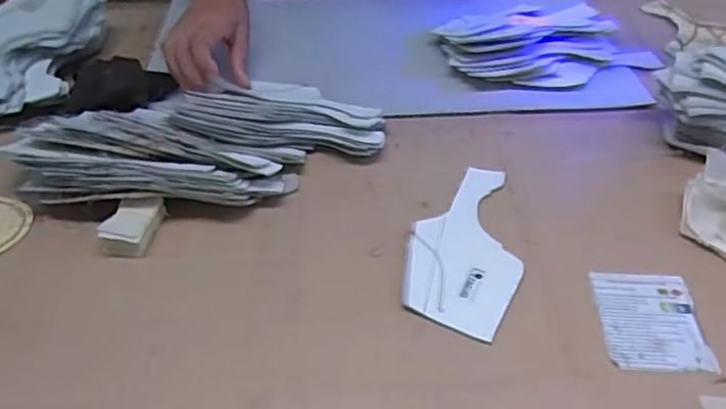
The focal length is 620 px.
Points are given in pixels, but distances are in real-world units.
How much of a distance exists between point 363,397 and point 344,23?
0.512 m

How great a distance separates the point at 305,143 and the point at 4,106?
0.984ft

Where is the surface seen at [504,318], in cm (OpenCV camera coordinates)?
(10.5, 8.4, 45.9)

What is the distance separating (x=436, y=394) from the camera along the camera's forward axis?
0.418 m

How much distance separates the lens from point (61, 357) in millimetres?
435

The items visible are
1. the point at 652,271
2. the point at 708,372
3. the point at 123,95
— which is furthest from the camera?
the point at 123,95

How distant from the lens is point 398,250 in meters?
0.514

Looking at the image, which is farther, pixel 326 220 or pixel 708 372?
pixel 326 220

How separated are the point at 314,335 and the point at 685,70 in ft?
1.358

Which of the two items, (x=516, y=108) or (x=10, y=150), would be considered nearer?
(x=10, y=150)

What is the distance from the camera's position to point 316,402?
0.416 metres

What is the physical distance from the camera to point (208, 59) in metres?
0.650

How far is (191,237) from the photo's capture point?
20.81 inches

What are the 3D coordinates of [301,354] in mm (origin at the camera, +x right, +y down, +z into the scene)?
(-44, 106, 440)

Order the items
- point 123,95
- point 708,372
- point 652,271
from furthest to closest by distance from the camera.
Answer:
point 123,95 → point 652,271 → point 708,372

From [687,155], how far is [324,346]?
39.9 cm

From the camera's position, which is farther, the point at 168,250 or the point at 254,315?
the point at 168,250

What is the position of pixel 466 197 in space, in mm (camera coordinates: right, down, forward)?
(93, -6, 558)

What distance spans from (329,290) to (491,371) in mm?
136

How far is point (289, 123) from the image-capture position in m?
0.595

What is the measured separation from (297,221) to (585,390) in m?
0.267

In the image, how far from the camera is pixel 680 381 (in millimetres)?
421

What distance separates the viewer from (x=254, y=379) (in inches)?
16.77
